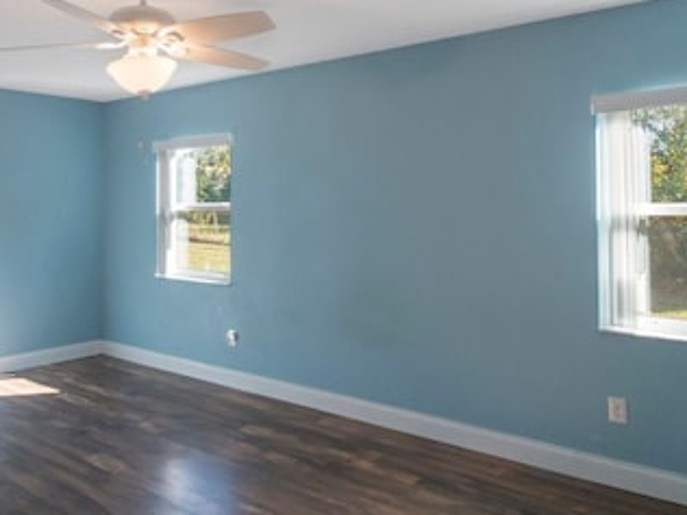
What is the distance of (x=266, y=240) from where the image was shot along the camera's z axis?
4793mm

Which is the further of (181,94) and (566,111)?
(181,94)

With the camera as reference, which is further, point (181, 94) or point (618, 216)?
point (181, 94)

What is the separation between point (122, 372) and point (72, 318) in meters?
0.82

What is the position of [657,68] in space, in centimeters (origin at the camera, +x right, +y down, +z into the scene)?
(146, -91, 332)

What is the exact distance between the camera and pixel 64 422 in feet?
13.2

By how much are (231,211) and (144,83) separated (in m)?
2.42

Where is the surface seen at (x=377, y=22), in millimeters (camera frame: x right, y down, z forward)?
(171, -1276, 3524)

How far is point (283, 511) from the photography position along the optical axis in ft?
10.1

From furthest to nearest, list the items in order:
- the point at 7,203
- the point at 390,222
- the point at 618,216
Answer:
1. the point at 7,203
2. the point at 390,222
3. the point at 618,216

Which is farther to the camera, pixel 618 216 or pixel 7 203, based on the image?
pixel 7 203

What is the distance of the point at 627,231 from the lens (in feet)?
11.6

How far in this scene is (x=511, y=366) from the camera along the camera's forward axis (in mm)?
3831

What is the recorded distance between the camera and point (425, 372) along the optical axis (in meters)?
4.13

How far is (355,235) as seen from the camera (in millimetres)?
4342

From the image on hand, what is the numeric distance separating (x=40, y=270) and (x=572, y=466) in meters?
4.22

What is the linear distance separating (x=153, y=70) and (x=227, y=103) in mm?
2417

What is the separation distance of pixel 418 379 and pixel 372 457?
59cm

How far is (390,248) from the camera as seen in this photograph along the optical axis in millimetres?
4197

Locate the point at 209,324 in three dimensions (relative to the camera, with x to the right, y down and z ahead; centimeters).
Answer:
(-107, 53, 515)

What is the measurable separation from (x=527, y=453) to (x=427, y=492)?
702 millimetres

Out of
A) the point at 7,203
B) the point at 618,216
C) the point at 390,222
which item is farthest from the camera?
the point at 7,203

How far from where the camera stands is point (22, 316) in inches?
207
